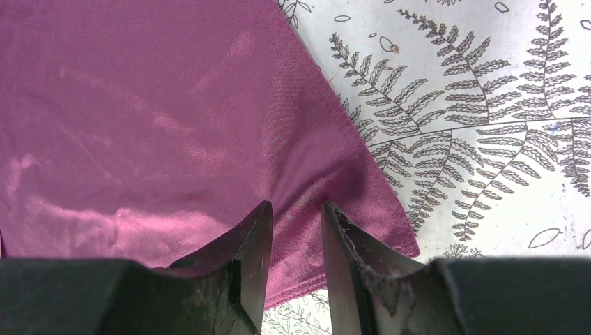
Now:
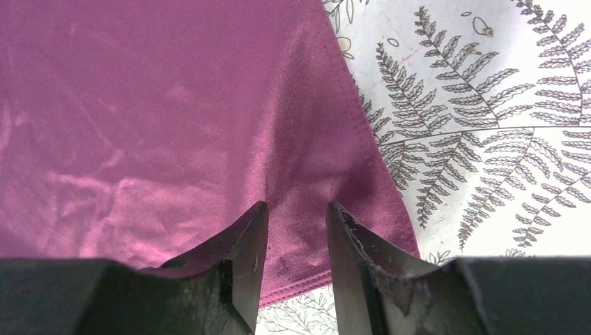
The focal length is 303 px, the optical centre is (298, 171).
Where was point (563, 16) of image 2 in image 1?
[454, 27]
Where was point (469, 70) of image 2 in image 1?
[385, 84]
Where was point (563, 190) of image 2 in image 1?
[488, 184]
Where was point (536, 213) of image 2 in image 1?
[469, 208]
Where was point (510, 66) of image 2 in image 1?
[419, 77]
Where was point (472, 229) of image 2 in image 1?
[416, 230]
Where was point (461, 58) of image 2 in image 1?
[376, 74]
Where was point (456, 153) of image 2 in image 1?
[388, 161]
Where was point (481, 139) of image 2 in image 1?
[407, 146]
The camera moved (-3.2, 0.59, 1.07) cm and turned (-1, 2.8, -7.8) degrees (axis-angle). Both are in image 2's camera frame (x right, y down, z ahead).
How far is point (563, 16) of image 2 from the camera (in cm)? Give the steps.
In image 1: (454, 27)
Lens distortion: small
Without the rotation = (454, 27) rotated by (1, -2.8, 7.8) degrees = (455, 45)
Disparity in x = 455 - 563 = -108 px
Pixels from centre = 455 - 298 = 157 px
Depth = (focal length · move right - pixels from centre · move ahead) / disparity = (303 · (-3.2) - 157 · 1.07) / (-108) = (-969.6 - 167.99) / (-108) = -1137.59 / (-108) = 10.5 cm
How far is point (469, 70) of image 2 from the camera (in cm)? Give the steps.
In image 1: (385, 84)
Lens distortion: small
Without the rotation = (385, 84) rotated by (1, -2.8, 7.8) degrees = (381, 91)
Disparity in x = 381 - 469 = -88 px
Pixels from centre = 381 - 298 = 83 px
Depth = (focal length · move right - pixels from centre · move ahead) / disparity = (303 · (-3.2) - 83 · 1.07) / (-88) = (-969.6 - 88.81) / (-88) = -1058.41 / (-88) = 12.0 cm
